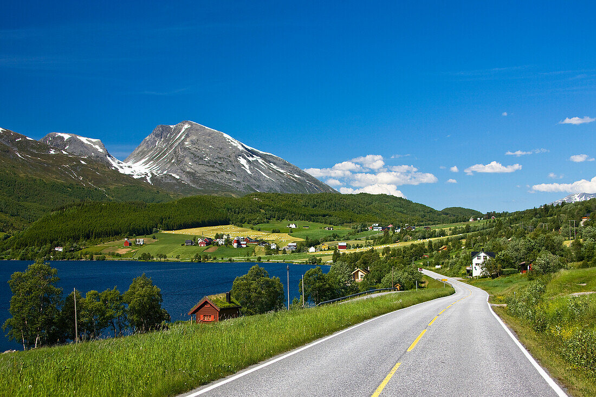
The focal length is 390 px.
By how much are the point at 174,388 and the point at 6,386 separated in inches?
115

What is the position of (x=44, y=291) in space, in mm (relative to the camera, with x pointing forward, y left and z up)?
(45500, 29219, -10688)

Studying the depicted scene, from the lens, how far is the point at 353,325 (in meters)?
16.9

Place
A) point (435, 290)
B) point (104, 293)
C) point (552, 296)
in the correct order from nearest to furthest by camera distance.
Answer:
point (552, 296), point (435, 290), point (104, 293)

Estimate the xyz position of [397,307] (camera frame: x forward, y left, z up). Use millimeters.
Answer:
(25047, -6313, -6916)

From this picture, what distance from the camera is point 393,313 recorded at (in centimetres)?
2205

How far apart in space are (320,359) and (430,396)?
3.34 meters

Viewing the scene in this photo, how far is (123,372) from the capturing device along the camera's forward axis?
819 centimetres

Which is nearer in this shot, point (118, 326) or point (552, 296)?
point (552, 296)

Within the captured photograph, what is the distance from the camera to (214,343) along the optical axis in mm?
10961

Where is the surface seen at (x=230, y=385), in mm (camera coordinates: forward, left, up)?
(7914, 1364, -3751)

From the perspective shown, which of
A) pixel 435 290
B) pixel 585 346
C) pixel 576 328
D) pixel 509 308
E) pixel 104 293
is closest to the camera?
pixel 585 346

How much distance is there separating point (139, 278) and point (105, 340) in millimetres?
48165

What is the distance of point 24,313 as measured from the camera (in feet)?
142

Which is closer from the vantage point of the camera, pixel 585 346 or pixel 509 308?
pixel 585 346

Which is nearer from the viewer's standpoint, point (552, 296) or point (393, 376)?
point (393, 376)

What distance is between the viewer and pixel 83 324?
46.8 meters

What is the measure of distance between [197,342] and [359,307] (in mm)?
11355

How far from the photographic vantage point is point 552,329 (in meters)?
14.8

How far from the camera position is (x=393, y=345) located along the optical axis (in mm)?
12000

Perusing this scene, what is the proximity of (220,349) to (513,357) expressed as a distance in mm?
7946

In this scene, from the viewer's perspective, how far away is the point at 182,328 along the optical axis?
13477 mm

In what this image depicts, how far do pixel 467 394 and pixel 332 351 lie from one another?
4.30 m
